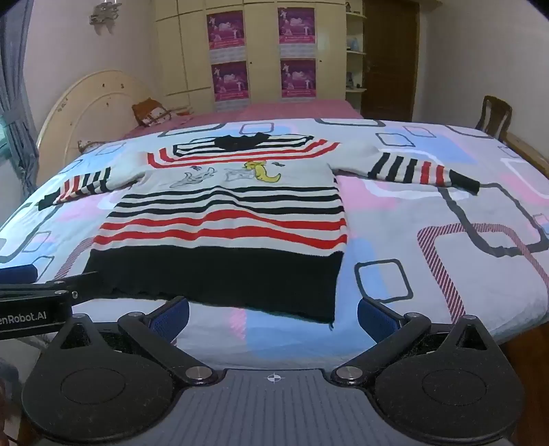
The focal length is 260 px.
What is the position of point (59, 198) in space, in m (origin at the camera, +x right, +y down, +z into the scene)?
(-0.522, -0.098, 0.455)

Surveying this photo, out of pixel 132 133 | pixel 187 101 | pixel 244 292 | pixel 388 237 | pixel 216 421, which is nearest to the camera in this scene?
pixel 216 421

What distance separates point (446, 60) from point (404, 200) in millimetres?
3191

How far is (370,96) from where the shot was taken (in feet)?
9.271

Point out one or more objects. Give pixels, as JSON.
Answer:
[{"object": "wooden chair", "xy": [496, 113]}]

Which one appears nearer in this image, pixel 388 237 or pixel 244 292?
pixel 244 292

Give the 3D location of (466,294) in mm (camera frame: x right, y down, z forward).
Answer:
(216, 62, 223)

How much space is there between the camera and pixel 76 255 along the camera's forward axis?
0.299m

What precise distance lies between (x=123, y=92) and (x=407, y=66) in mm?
3352

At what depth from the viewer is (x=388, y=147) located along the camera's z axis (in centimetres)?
55.7

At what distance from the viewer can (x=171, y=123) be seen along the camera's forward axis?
6.348 ft

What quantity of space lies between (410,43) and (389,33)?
340mm

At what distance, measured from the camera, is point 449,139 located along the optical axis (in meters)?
0.629

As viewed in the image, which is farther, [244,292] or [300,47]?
[300,47]

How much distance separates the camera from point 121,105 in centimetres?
160.5

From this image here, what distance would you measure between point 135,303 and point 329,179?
34.8 centimetres

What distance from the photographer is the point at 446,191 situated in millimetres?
391

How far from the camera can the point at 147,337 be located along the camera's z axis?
69mm
